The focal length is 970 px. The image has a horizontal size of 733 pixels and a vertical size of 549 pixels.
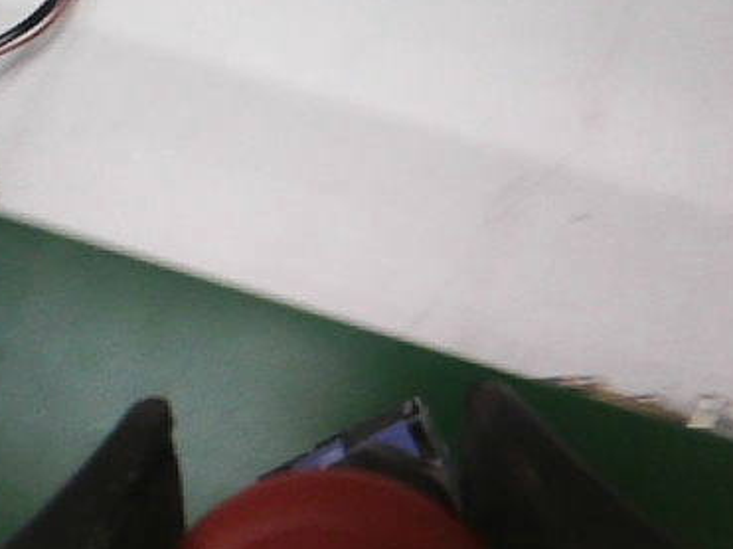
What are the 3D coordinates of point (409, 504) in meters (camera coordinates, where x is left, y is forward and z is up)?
(-0.004, 0.093, -0.021)

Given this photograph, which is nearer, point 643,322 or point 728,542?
point 728,542

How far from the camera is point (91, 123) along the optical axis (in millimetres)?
325

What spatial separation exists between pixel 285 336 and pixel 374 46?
0.127 m

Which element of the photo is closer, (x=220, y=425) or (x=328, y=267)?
(x=220, y=425)

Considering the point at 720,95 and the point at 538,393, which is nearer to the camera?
the point at 538,393

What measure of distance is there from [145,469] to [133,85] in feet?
0.832

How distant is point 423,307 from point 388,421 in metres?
0.122

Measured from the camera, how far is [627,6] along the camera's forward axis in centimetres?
33.0

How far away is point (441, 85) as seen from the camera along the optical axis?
327mm

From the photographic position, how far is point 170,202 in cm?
32.1

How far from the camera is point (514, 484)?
3.67 inches

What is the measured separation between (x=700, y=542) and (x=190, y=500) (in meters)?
0.122

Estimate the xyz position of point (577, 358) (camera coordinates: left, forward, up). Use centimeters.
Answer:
(-6.6, 31.2, -2.6)

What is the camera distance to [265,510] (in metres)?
0.092

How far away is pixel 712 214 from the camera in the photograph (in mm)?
319

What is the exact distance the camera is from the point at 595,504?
3.51 inches

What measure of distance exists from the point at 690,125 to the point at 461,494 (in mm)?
240

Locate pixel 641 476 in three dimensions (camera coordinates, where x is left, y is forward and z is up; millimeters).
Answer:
(-65, 242, -48)

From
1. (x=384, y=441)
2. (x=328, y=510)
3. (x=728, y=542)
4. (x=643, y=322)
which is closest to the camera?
(x=328, y=510)

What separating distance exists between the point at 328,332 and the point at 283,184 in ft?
0.292

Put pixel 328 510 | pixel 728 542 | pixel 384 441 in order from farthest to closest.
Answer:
1. pixel 728 542
2. pixel 384 441
3. pixel 328 510

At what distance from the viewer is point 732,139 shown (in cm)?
32.3
